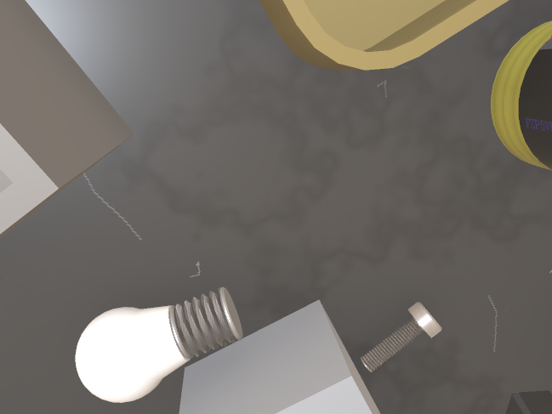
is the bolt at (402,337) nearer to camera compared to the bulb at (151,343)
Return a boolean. False
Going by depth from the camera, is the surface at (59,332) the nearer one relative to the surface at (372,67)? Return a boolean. False
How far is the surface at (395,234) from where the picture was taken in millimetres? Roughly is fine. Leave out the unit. 164
